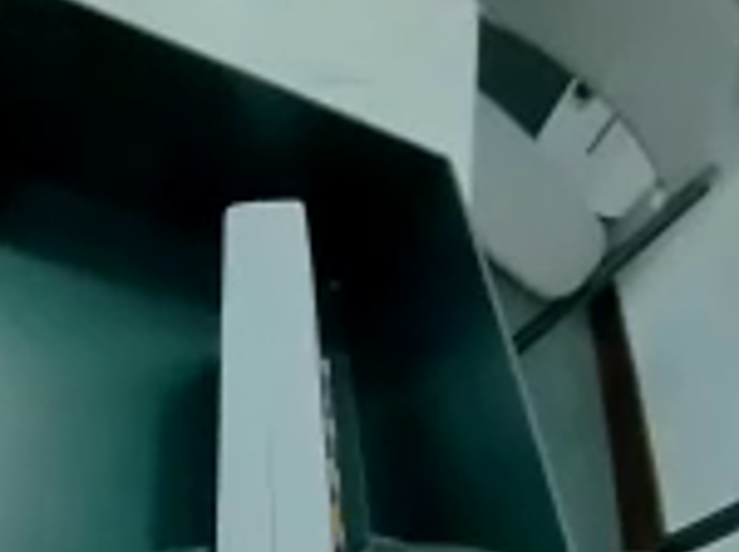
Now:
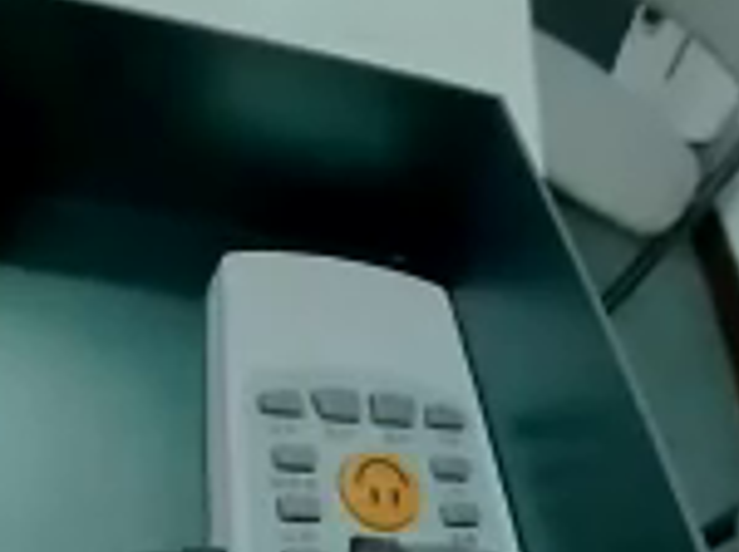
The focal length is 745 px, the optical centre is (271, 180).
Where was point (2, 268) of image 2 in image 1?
out of view
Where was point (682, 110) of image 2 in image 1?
[597, 186]
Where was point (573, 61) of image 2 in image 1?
[504, 124]
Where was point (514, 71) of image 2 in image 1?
[459, 131]
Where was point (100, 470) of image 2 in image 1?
[58, 441]
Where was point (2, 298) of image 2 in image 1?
out of view
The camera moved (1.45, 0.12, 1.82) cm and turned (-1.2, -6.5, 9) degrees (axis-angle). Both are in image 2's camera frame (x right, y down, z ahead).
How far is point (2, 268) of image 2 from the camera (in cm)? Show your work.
Same point in image 1: out of view, so can't triangulate
Depth ~ 16.4 cm
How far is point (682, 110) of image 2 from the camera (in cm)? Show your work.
Same point in image 1: (597, 186)
Lens distortion: too large to triangulate
Depth ~ 143.3 cm
